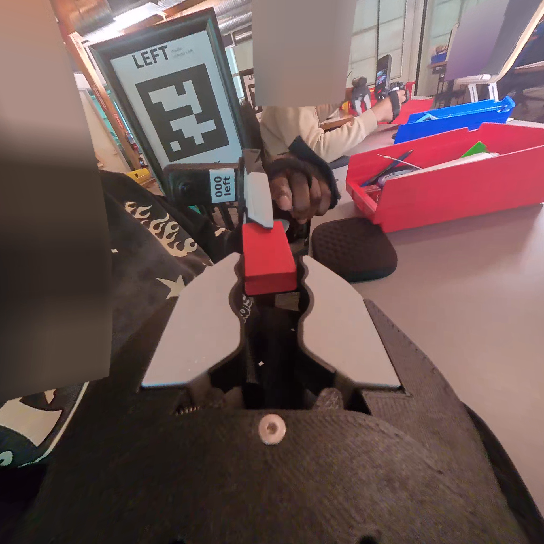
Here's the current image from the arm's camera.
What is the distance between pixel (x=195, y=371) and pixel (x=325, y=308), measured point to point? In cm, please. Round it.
5cm.
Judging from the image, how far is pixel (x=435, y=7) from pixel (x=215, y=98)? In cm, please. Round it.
617cm.
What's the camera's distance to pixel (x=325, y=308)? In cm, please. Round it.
9cm.
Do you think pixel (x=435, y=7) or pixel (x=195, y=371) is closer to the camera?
Pixel (x=195, y=371).
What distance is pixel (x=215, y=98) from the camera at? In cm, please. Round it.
50cm.
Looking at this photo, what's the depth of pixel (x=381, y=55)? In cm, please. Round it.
461cm.
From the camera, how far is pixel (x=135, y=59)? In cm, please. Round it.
45cm.
